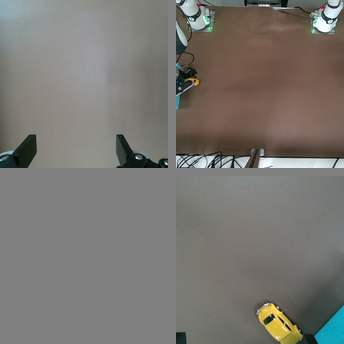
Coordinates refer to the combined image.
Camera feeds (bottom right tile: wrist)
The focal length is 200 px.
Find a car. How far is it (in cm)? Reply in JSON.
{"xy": [279, 324], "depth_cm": 38.8}
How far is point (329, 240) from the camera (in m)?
0.371
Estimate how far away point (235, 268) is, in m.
0.401
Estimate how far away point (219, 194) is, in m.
0.365
